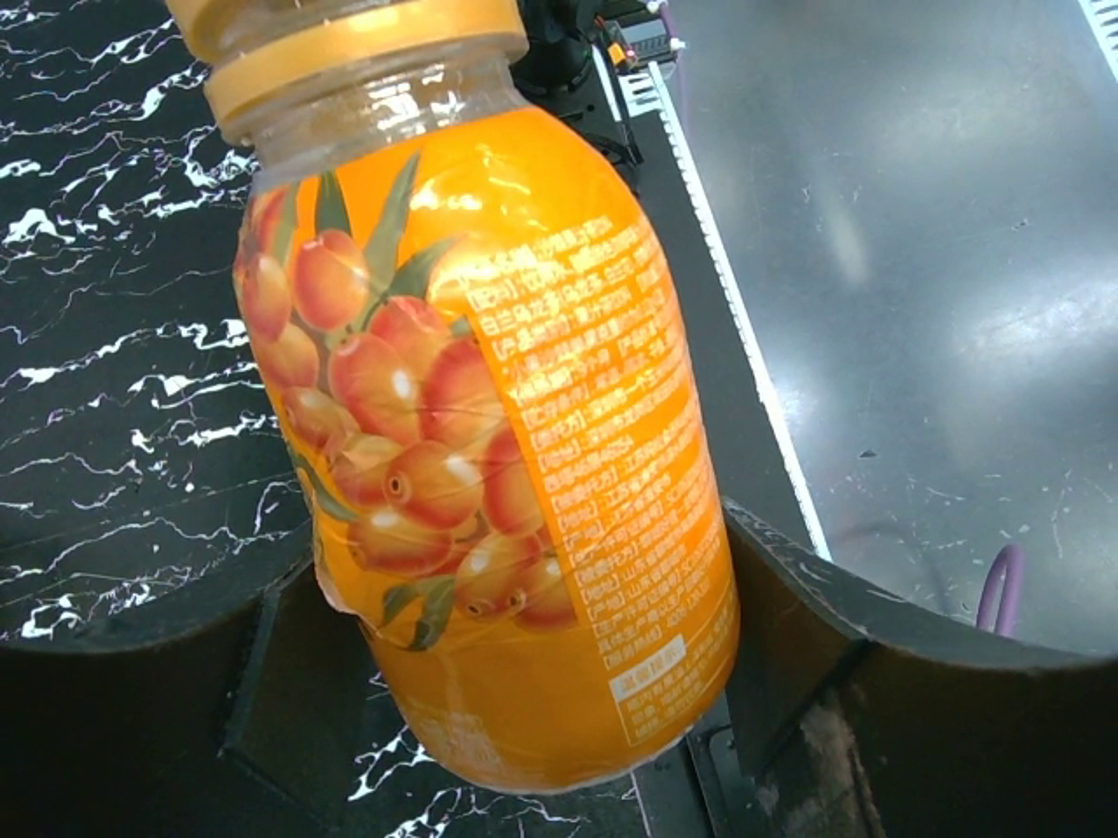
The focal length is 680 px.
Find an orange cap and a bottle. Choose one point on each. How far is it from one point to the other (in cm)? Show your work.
Orange cap: pixel (324, 44), depth: about 7.0 cm
Bottle: pixel (456, 295), depth: about 7.3 cm
Offset in the image plane: about 2.9 cm
Depth offset = 7.3 - 7.0 = 0.3 cm
Straight-line distance = sqrt(offset in the image plane^2 + depth offset^2) = sqrt(2.9^2 + 0.3^2) = 2.9 cm
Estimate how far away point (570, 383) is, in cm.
7.7
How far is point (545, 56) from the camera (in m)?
0.487
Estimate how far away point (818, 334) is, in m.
0.498
